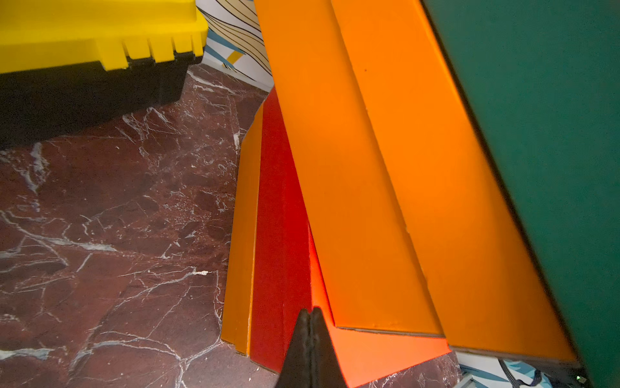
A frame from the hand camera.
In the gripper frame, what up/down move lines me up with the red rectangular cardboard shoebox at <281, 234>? down 1.5 inches
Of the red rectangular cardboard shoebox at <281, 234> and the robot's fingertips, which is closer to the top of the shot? the red rectangular cardboard shoebox at <281, 234>
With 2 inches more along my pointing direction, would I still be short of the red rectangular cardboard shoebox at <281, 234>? yep
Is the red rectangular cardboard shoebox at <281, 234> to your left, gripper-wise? yep
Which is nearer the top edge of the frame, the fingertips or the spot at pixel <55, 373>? the fingertips
